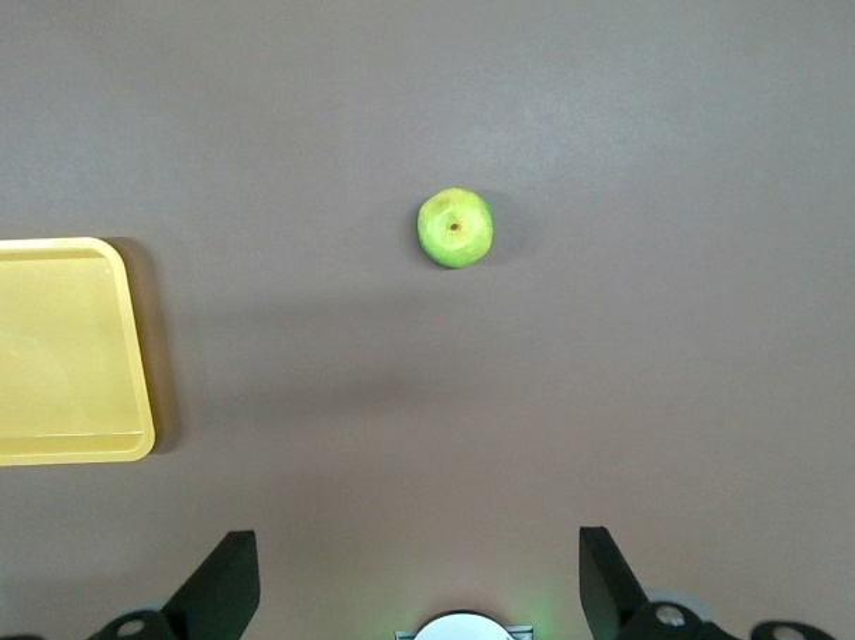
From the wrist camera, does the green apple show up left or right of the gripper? Right
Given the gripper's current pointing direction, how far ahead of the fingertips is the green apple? 39.3 cm
